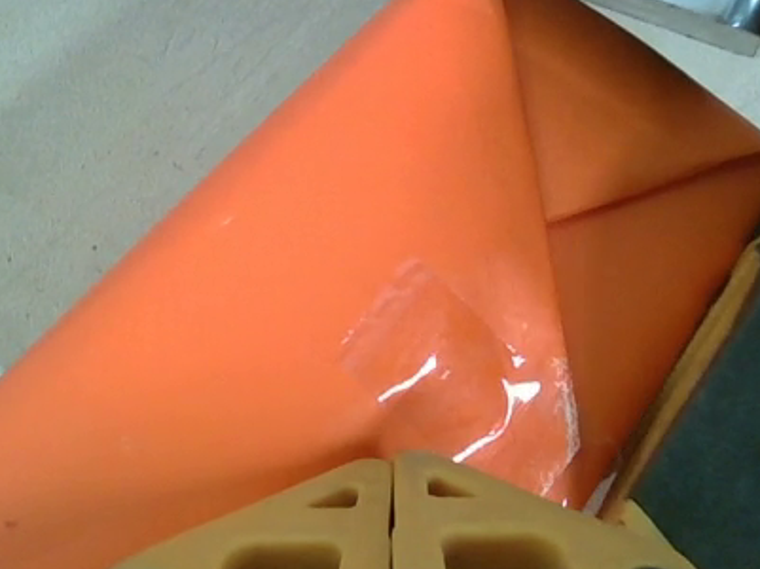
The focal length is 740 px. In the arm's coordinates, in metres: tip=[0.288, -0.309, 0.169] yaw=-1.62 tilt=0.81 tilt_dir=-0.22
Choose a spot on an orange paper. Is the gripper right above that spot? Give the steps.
Orange paper: pixel (463, 255)
Going straight down, the gripper lands at: (305, 479)
Gap right in the image ≈ 0.010 m
Gap up in the image ≈ 0.030 m
Image right, in the arm's axes = (cos(yaw), sin(yaw)) = (cos(-1.62), sin(-1.62)) = (-0.049, -0.999)
Image up, in the arm's axes = (-sin(yaw), cos(yaw)) = (0.999, -0.049)
Move = gap right × image right + gap up × image up = 0.010 × (-0.049, -0.999) + 0.030 × (0.999, -0.049) = (0.029, -0.011) m
Target = tip + move = (0.288, -0.309) + (0.029, -0.011) = (0.317, -0.320) m
Distance to move = √(0.029² + (-0.011)²) = 0.031 m
Lined up (within 0.02 m)? 0.031 ≥ 0.02, so no
